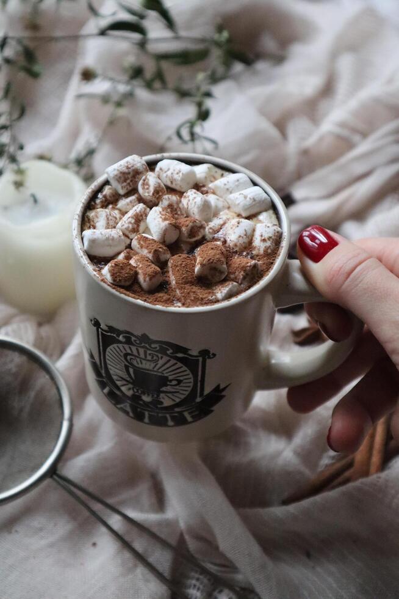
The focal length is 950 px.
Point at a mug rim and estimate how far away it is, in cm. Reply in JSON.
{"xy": [190, 161], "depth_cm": 40.7}
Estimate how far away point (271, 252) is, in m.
0.38
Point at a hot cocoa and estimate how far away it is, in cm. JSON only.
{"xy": [180, 231], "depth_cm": 37.6}
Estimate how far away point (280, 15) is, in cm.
59.5
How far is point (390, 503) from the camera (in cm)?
44.2
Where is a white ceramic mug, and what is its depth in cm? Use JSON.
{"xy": [193, 341], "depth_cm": 36.6}
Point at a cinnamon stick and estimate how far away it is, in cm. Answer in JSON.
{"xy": [321, 480], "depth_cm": 45.8}
